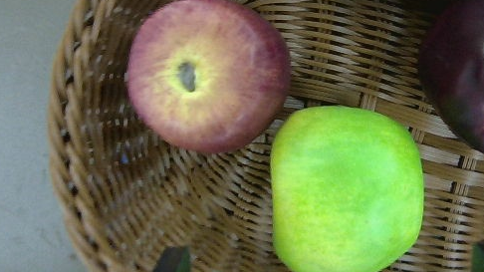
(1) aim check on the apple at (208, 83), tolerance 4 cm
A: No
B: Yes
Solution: A
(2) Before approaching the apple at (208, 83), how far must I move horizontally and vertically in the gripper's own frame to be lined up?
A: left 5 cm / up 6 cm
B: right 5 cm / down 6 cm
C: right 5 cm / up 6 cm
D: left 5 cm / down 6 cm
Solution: A
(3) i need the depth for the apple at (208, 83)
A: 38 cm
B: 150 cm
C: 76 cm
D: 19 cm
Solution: D
